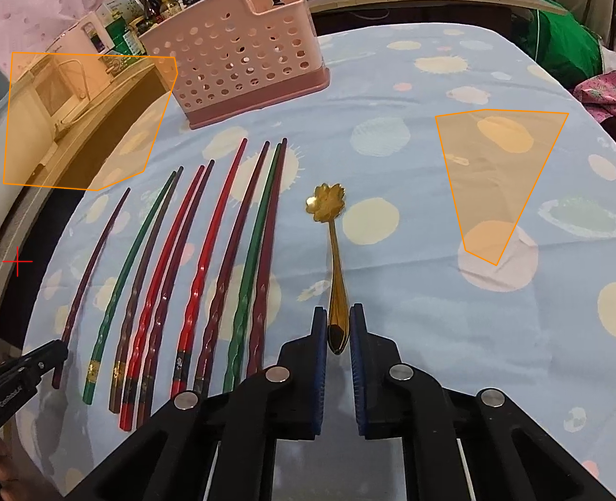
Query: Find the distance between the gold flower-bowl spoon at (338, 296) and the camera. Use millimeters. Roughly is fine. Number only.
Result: 155
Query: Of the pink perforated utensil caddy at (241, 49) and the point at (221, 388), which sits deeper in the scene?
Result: pink perforated utensil caddy at (241, 49)
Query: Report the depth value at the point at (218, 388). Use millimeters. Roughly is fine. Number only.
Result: 152
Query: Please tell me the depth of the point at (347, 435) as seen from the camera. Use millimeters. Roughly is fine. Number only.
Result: 119
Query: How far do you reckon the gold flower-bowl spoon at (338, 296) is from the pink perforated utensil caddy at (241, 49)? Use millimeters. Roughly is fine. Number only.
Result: 273
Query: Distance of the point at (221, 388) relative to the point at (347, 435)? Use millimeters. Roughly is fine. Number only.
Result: 75
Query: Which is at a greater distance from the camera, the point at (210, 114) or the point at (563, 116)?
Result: point at (210, 114)
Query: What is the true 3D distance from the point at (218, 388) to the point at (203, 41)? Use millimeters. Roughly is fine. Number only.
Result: 315
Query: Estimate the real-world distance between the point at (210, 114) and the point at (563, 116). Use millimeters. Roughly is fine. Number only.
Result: 391
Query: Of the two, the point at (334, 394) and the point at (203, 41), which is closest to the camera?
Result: point at (334, 394)
